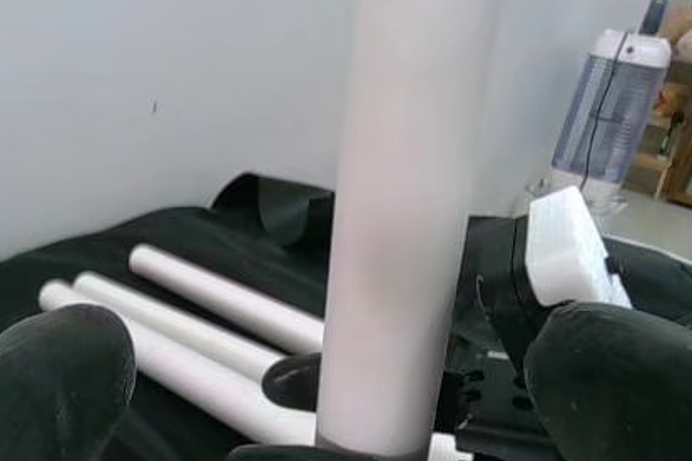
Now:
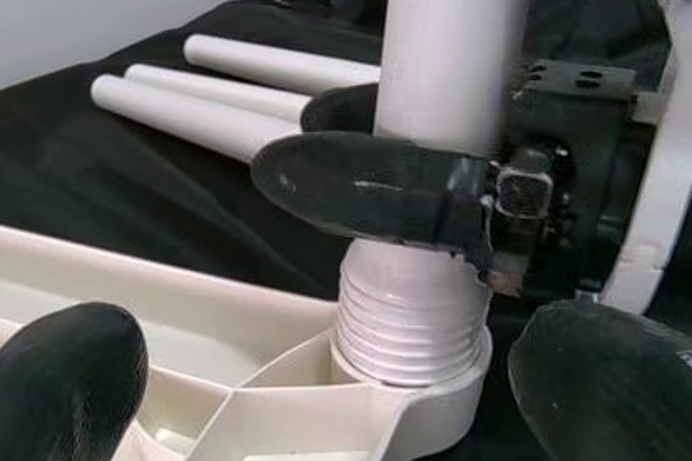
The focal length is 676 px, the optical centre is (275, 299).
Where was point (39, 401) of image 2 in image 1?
on the gripper
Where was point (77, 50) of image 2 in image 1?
[13, 244]
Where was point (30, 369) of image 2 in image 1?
on the gripper
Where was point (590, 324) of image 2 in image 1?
on the gripper
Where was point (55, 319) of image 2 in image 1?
on the gripper
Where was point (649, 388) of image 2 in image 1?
on the gripper
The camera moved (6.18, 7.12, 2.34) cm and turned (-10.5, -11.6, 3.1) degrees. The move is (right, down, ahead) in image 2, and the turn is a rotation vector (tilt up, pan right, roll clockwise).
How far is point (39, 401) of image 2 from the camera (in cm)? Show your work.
Same point in image 1: it moves with the camera, so can't triangulate
Estimated depth: about 7.2 cm
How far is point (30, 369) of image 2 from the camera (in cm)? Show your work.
Same point in image 1: it moves with the camera, so can't triangulate
Estimated depth: about 7.6 cm
